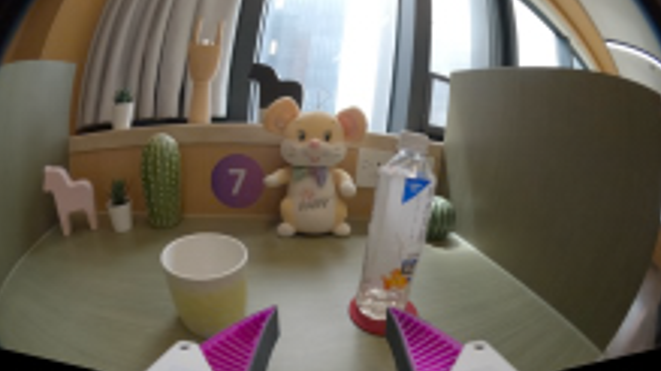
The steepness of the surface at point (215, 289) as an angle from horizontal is 86 deg.
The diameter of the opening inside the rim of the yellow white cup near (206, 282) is 8.7 cm.
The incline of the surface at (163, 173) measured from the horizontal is 90 deg.
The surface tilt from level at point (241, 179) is 90 deg.
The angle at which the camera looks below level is 14 deg.
